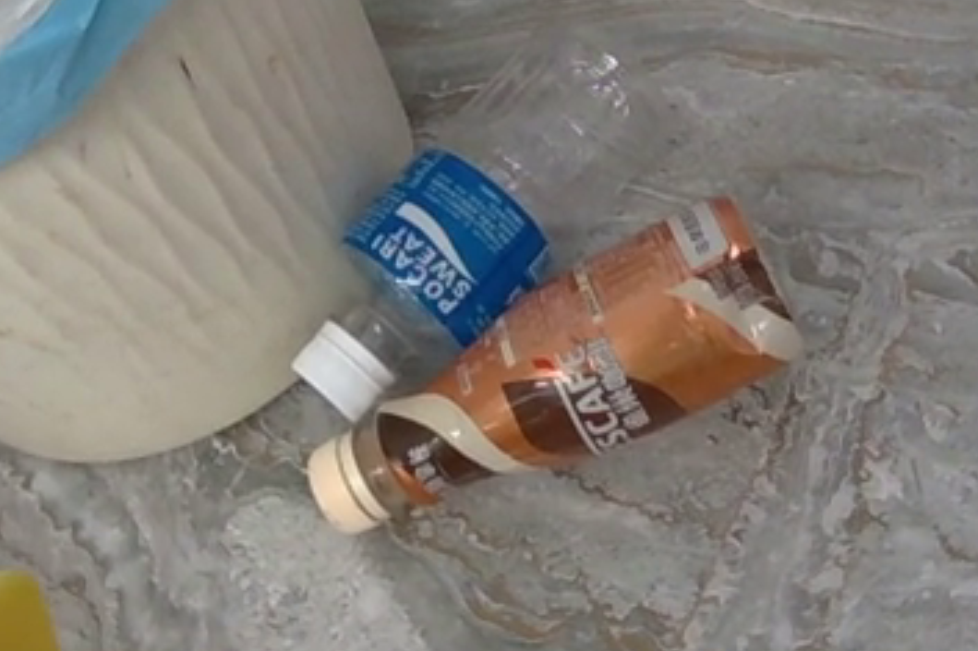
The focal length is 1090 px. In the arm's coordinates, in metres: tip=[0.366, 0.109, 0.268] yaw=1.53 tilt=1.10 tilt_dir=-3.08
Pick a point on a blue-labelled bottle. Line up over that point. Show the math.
Blue-labelled bottle: pixel (439, 247)
Spot straight below the gripper: below the picture
Offset right in the picture ≈ -0.085 m
Offset up in the picture ≈ 0.176 m
Picture right, in the arm's axes = (cos(yaw), sin(yaw)) = (cos(1.53), sin(1.53)) = (0.041, 0.999)
Picture up, in the arm's axes = (-sin(yaw), cos(yaw)) = (-0.999, 0.041)
Move = offset right · picture right + offset up · picture up = -0.085 · (0.041, 0.999) + 0.176 · (-0.999, 0.041) = (-0.179, -0.078) m
Target = tip + move = (0.366, 0.109) + (-0.179, -0.078) = (0.187, 0.031) m
Length of the move = √((-0.179)² + (-0.078)²) = 0.195 m
Lined up before the move (within 0.02 m)? 0.195 ≥ 0.02, so no
